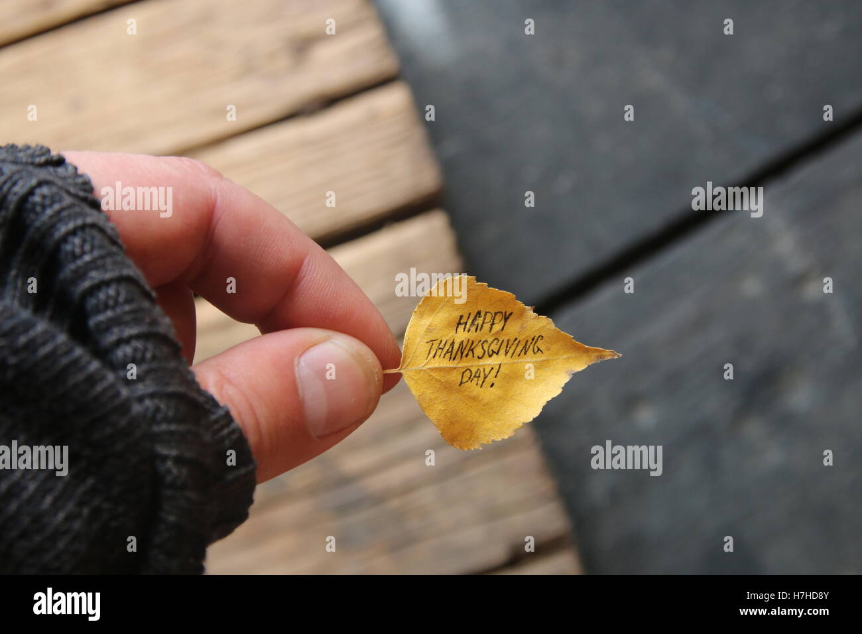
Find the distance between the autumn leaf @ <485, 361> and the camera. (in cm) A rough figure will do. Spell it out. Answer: Nineteen centimetres
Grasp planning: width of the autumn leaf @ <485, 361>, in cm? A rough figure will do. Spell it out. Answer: Three centimetres
